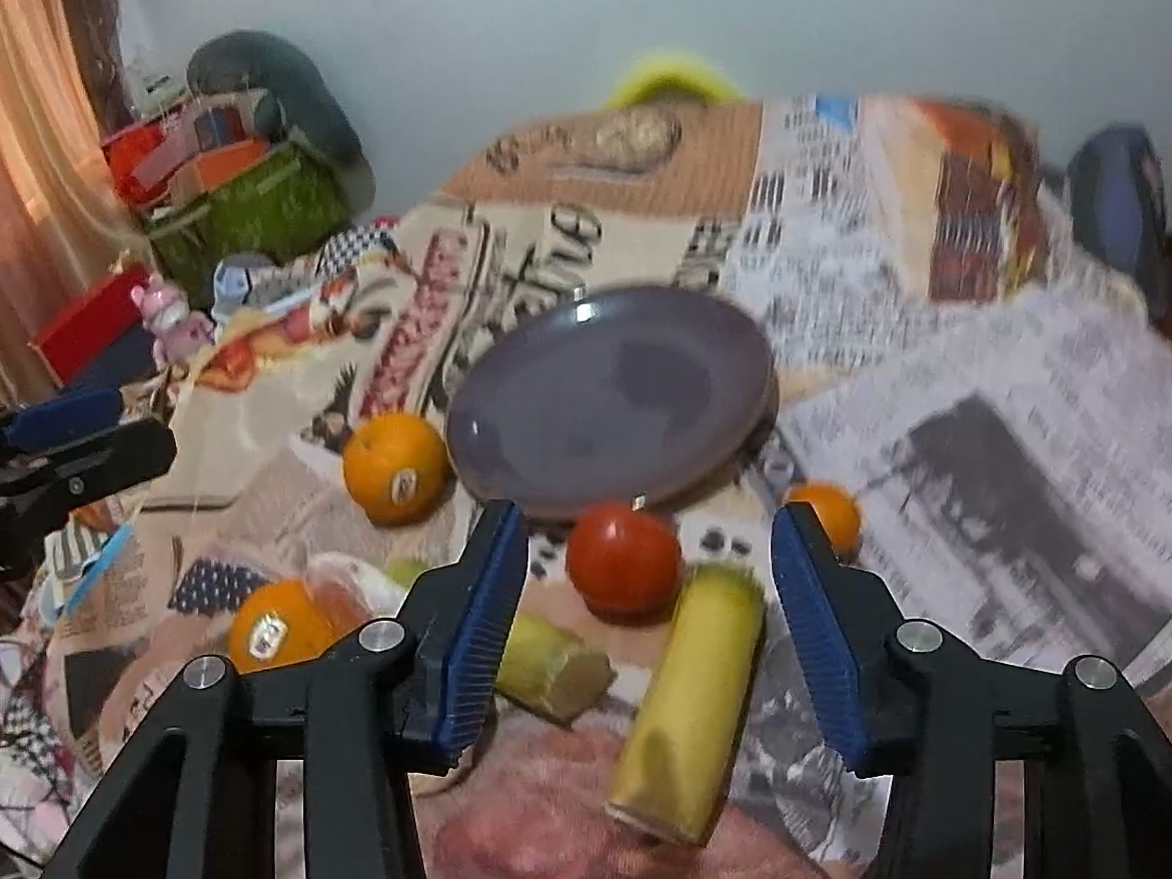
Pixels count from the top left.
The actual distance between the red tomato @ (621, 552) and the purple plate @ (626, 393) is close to 14.1 cm.
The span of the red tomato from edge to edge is 4.7 cm.
